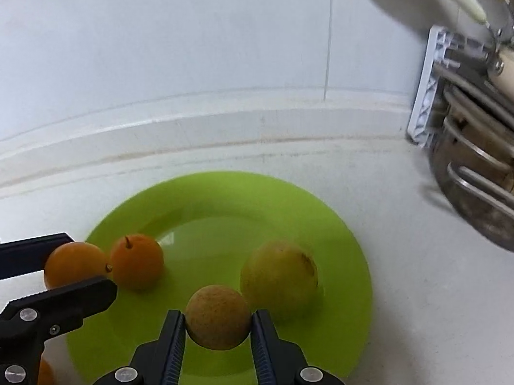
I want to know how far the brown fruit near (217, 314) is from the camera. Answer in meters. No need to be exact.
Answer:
0.11
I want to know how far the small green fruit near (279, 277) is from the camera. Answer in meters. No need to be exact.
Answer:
0.16
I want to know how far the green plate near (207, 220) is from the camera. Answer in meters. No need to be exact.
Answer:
0.25
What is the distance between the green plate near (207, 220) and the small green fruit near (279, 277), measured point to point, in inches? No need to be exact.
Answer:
4
